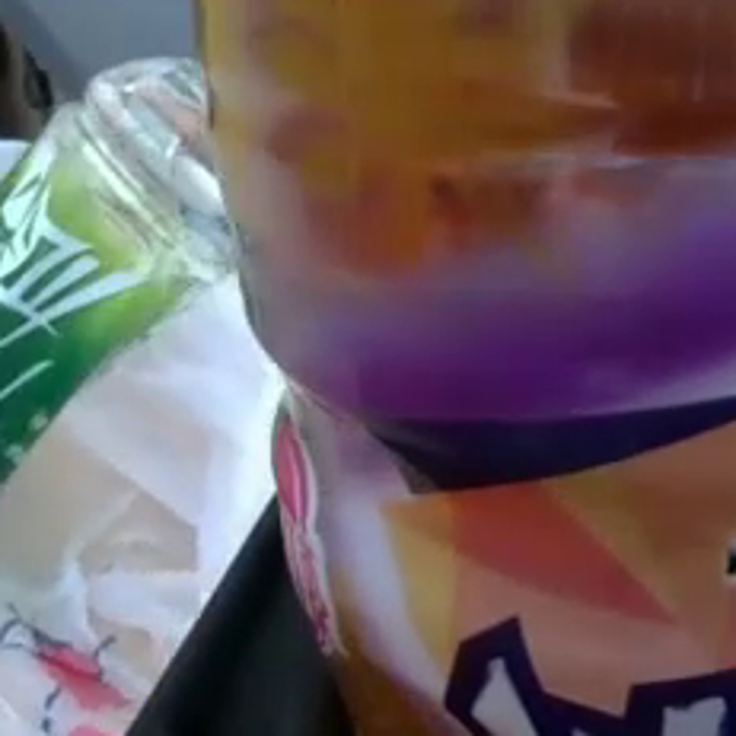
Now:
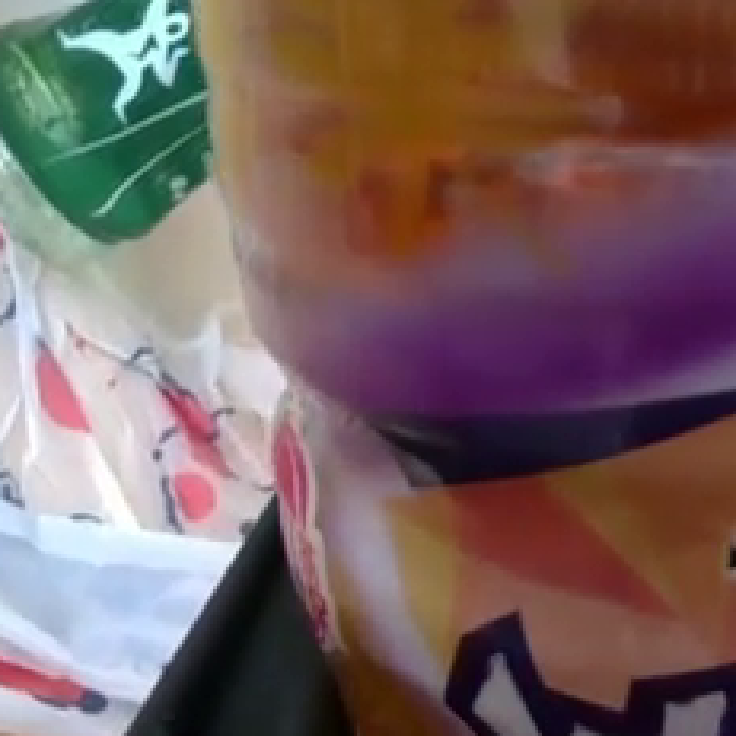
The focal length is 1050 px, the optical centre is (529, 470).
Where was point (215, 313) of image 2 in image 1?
[70, 556]
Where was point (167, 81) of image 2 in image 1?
out of view
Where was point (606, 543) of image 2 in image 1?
moved
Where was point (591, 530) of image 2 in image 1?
moved
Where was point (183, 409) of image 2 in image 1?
[63, 662]
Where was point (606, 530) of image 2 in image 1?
moved
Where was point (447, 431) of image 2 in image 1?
on the gripper
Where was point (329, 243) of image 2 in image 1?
on the gripper
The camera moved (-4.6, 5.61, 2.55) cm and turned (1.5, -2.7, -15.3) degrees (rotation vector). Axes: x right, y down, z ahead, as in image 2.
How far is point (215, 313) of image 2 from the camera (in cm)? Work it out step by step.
Same point in image 1: (70, 556)
Lens distortion: small
Without the rotation = (70, 556) rotated by (-1.5, 2.7, 15.3) degrees = (117, 466)
Parallax in y = 466 - 313 = 153 px
Pixels from centre = 466 - 470 = -4 px
Depth = (focal length * move down - pixels from centre * move ahead) / parallax = (1050 * 5.61 - (-4) * 2.55) / 153 = (5890.5 - (-10.2)) / 153 = 5900.7 / 153 = 38.6 cm
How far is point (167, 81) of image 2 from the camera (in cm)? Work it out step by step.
Same point in image 1: out of view, so can't triangulate
Estimated depth: about 29.7 cm
